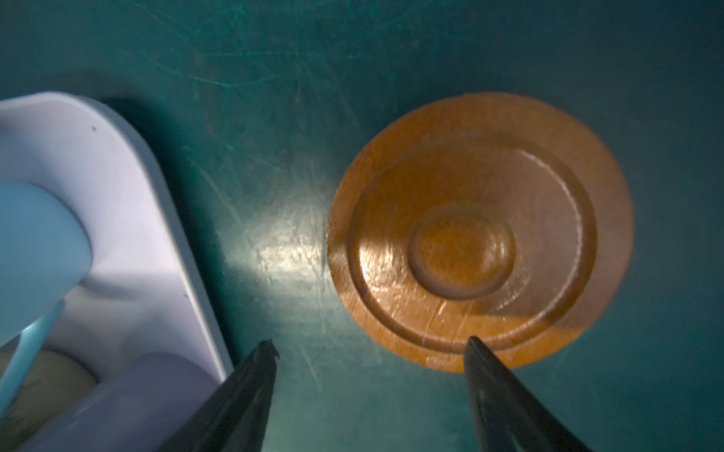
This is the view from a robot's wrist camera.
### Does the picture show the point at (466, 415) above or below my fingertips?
below

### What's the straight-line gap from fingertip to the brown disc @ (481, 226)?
0.065 meters

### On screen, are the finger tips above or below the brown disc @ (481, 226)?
below

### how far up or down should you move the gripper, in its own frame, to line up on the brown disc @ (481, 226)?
up 0.037 meters

